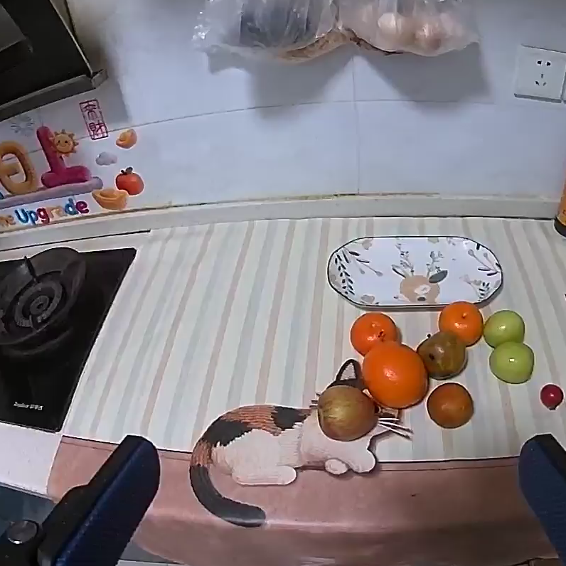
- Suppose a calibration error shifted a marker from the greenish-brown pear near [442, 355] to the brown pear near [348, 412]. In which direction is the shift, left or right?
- left
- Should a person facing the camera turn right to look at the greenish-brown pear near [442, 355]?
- no
